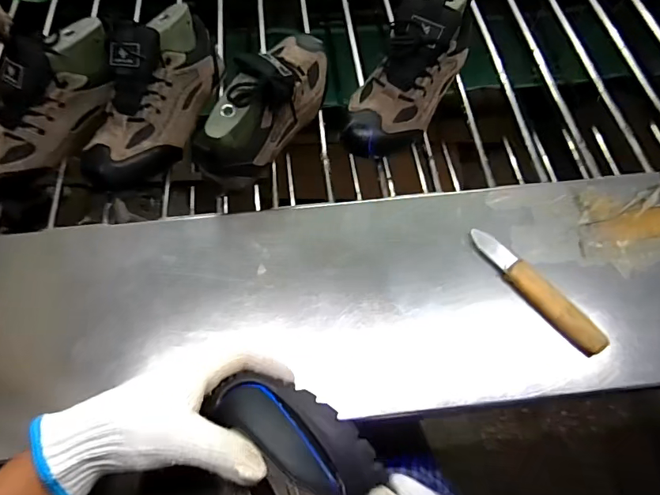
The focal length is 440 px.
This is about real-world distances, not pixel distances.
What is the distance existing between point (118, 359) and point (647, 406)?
1348 millimetres

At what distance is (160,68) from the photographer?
52.5 cm

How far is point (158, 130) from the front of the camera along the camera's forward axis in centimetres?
52.9

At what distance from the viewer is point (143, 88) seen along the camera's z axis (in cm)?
52.1

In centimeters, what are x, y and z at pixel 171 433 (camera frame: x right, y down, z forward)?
(-10.8, 12.6, 30.0)

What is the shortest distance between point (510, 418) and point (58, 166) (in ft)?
3.636

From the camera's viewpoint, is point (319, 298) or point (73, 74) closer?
point (319, 298)

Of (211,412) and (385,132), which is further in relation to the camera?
(385,132)

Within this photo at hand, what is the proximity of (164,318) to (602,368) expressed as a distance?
1.441 ft

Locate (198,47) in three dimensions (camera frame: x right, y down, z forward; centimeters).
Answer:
(-17.9, -27.1, 57.9)

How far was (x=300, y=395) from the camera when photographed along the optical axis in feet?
1.141

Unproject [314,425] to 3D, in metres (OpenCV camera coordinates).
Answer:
(-0.013, 0.130, 0.331)

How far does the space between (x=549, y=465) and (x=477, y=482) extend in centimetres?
18.6

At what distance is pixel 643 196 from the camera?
542 millimetres

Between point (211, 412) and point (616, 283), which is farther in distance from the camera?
point (616, 283)

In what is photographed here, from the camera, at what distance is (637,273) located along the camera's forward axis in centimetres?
50.8

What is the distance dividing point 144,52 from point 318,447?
1.523ft

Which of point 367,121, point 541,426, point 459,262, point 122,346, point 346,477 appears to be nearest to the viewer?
point 346,477

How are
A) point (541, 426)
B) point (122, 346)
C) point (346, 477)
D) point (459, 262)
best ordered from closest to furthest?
point (346, 477), point (122, 346), point (459, 262), point (541, 426)

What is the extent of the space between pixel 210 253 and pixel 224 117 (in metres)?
0.151

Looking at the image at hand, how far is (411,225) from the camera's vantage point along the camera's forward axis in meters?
0.505

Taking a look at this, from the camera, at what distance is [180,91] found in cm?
55.0

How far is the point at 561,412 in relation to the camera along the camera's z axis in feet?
3.760
